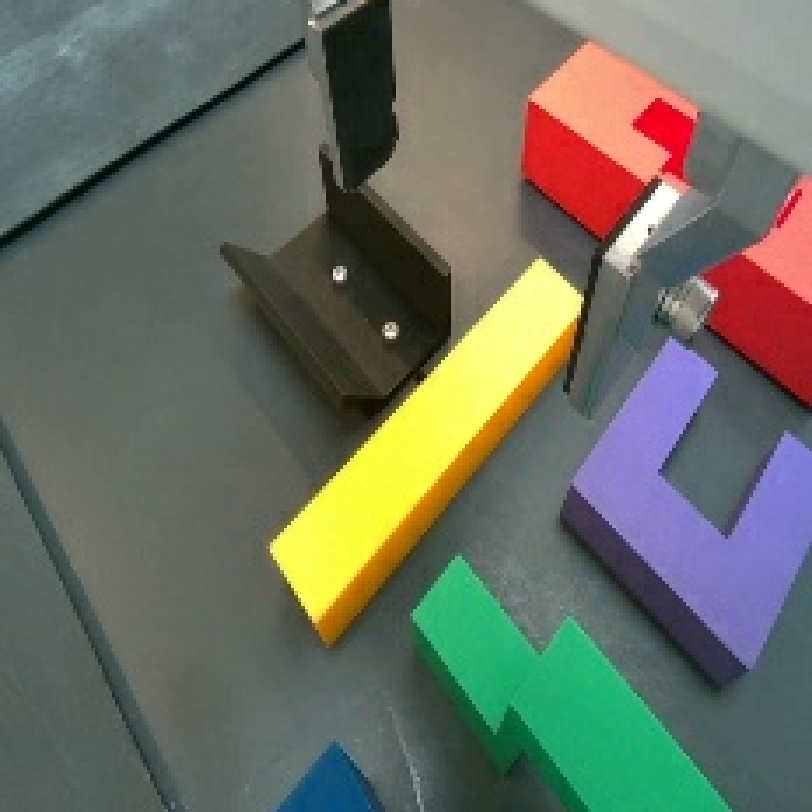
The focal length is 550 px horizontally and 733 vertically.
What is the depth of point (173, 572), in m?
0.288
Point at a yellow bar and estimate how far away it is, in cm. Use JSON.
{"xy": [362, 526], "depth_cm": 26.0}
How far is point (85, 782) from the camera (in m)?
0.230
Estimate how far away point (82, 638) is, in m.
0.267
